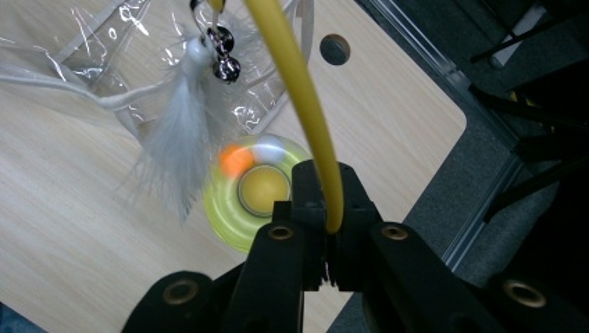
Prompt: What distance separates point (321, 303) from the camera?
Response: The range from the camera to point (321, 303) is 0.426 meters.

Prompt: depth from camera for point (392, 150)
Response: The camera is separated from point (392, 150) by 0.470 meters.

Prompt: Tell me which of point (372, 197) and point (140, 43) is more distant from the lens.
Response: When point (372, 197) and point (140, 43) are compared by camera distance, the farther is point (372, 197).

